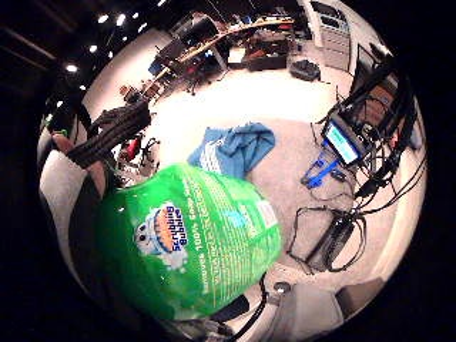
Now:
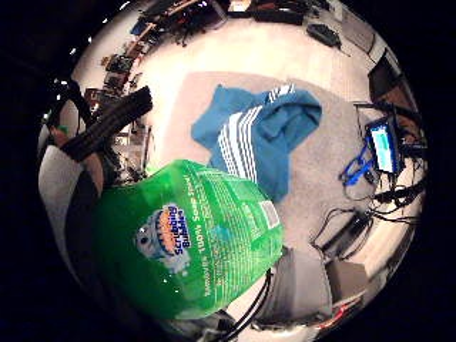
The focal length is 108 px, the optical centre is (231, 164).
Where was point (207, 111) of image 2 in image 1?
[199, 146]
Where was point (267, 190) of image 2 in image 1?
hidden
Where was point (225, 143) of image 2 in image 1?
[203, 161]
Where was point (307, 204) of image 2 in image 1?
[275, 210]
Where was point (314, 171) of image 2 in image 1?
[276, 180]
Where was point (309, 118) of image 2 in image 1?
[265, 141]
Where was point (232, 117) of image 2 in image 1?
[207, 144]
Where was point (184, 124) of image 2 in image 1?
[184, 156]
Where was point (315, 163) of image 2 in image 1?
[276, 173]
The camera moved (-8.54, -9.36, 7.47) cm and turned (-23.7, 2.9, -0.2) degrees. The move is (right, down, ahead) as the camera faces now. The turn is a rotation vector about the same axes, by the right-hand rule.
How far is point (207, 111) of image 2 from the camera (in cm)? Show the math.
Match in image 1: (199, 146)
Lens distortion: small
Corrected for the turn = (199, 146) rotated by (23.7, -2.9, 0.2) degrees = (187, 92)
Disparity in x = 187 - 207 = -20 px
Pixels from centre = 187 - 231 = -44 px
Depth = (focal length * move right - pixels from centre * move ahead) / disparity = (108 * (-8.54) - (-44) * 7.47) / (-20) = (-922.32 - (-328.68)) / (-20) = -593.64 / (-20) = 29.7 cm
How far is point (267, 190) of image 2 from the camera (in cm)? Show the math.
Match in image 1: hidden, so can't triangulate
Depth: about 19.4 cm
